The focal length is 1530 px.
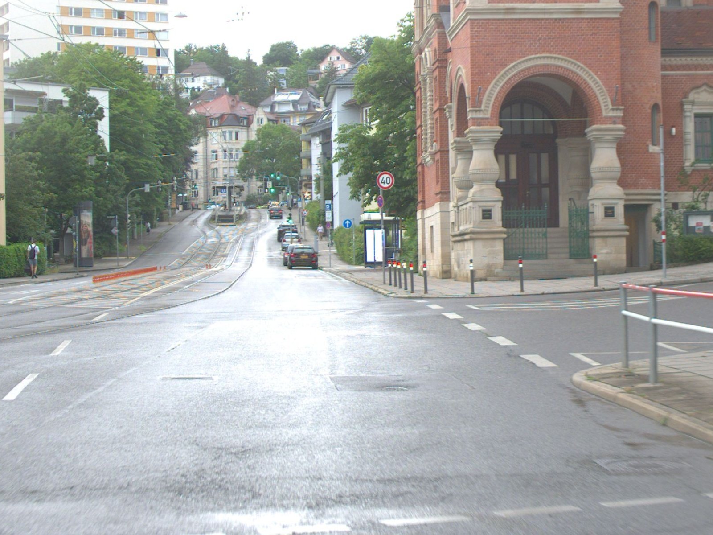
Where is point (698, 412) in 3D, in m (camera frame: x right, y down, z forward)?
(2.80, 1.18, 12.51)

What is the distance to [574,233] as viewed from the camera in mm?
46549

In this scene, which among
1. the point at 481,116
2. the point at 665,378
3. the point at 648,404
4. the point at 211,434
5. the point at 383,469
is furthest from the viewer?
the point at 481,116

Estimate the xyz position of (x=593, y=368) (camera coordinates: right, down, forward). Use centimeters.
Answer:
(272, 114, 1751)

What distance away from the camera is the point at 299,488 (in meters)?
9.42

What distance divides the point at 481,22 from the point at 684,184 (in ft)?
30.2

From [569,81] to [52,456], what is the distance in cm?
3908

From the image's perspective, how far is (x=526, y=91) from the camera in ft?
161

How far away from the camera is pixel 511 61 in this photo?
4490 cm

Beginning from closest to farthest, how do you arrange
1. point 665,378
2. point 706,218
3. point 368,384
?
point 665,378, point 368,384, point 706,218

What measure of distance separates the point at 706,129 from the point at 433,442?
39518mm

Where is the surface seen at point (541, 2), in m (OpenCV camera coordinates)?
(5.43, -7.74, 44.88)

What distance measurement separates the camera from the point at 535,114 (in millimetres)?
45204

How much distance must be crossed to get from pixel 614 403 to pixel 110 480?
5.99 m

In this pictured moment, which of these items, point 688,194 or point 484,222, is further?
point 688,194

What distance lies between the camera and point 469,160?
173ft

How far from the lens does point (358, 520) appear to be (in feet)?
27.5

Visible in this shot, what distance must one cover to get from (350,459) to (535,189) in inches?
1541

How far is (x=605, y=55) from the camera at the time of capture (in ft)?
148

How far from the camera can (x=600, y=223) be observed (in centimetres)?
4505

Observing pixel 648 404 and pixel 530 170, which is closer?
pixel 648 404

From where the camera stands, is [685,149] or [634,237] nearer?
[634,237]

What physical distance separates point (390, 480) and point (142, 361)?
30.0 feet
